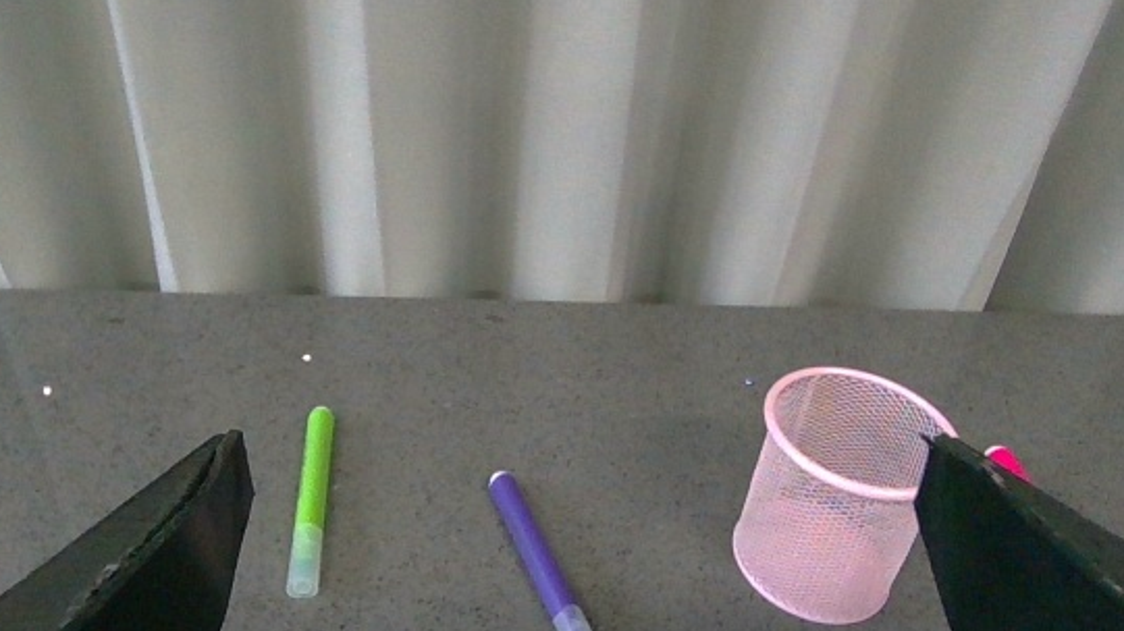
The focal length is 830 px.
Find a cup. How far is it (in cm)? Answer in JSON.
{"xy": [825, 530], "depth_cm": 37.2}
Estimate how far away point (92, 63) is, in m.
0.591
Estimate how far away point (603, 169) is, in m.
0.600
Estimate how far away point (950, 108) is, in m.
0.601
